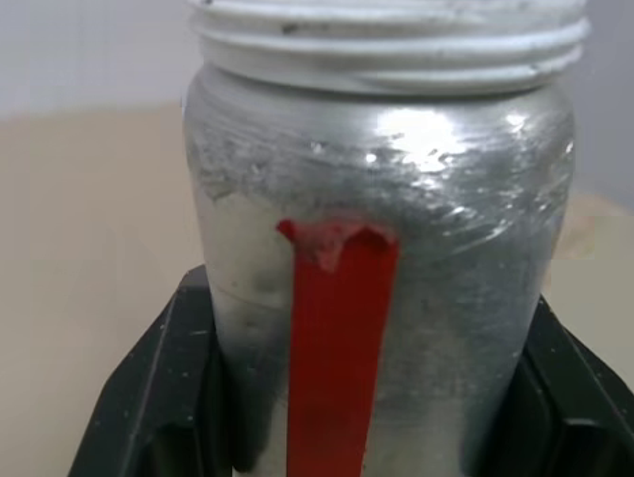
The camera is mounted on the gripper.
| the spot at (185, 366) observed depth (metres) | 0.064 |
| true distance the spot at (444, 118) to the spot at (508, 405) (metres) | 0.038 |
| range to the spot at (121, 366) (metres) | 0.065 |
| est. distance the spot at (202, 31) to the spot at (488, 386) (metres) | 0.052 |
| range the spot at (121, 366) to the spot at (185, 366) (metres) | 0.008 |
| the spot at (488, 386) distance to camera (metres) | 0.064 |
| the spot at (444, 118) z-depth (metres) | 0.055 |
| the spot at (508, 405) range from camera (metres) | 0.069 |
